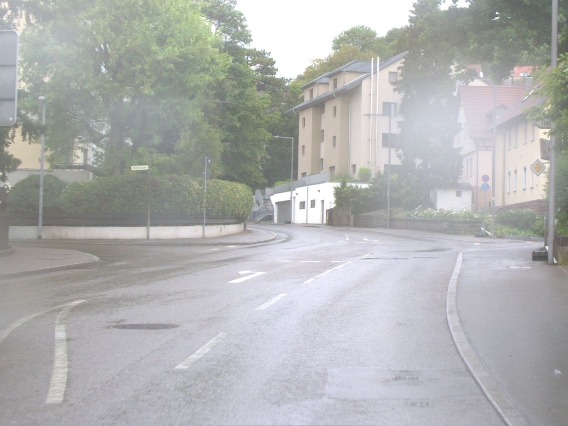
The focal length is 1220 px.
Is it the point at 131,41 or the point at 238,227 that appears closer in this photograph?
the point at 131,41

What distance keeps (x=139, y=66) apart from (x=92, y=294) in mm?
32355

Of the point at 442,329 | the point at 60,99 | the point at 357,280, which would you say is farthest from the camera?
the point at 60,99

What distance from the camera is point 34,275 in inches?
956

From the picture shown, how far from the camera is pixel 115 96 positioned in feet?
151

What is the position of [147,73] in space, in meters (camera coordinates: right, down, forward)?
(-5.23, -5.32, 46.74)

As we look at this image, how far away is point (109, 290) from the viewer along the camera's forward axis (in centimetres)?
2027

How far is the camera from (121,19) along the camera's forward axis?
4599 centimetres

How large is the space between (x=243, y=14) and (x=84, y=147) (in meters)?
29.3

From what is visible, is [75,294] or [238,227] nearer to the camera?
[75,294]

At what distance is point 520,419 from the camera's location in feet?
26.9

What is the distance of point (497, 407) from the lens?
8.89 m

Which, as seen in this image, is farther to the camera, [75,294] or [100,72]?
[100,72]

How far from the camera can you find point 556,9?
35.2 m

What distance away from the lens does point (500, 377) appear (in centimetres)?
1012

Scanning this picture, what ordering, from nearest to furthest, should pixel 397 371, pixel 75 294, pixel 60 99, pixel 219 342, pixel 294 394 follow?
pixel 294 394, pixel 397 371, pixel 219 342, pixel 75 294, pixel 60 99

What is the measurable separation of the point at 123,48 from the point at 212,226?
777 centimetres

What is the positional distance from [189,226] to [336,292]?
2639 cm

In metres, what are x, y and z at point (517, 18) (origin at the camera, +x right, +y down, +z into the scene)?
(6.92, -5.72, 35.98)

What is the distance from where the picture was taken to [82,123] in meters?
47.7

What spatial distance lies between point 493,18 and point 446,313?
21427mm

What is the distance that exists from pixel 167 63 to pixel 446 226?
34276 millimetres

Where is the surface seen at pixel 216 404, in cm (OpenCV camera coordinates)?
(-51, 142, 906)
